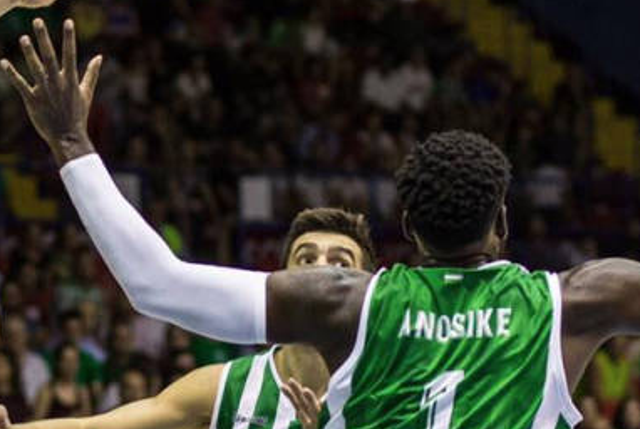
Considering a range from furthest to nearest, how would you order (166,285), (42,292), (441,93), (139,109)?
1. (441,93)
2. (139,109)
3. (42,292)
4. (166,285)

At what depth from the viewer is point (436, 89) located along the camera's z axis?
2079cm

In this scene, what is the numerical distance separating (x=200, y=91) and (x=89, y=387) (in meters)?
5.50

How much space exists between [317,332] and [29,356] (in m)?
9.34

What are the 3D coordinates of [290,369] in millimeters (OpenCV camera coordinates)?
(-85, 447, 5925)

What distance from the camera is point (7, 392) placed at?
12.8m

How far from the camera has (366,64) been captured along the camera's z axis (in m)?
20.5

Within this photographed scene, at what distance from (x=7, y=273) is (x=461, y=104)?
22.9 ft

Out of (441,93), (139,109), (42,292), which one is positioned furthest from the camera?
(441,93)

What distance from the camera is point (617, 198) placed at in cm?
2057

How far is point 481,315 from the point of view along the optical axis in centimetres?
435

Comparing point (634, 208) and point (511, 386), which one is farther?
point (634, 208)

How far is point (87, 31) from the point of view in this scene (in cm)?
1818

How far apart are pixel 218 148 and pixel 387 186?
171 cm

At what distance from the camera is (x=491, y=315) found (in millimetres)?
4352

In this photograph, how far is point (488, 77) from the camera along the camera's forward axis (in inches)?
851

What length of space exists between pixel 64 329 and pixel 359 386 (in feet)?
32.5

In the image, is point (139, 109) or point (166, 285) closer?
point (166, 285)

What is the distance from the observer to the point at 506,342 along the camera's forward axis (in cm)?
433

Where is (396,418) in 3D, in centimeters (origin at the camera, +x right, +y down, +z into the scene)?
(16, 43, 430)

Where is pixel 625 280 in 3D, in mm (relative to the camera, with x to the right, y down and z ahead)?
(647, 140, 4339)

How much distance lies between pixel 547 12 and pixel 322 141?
5.81m

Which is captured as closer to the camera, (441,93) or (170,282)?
(170,282)
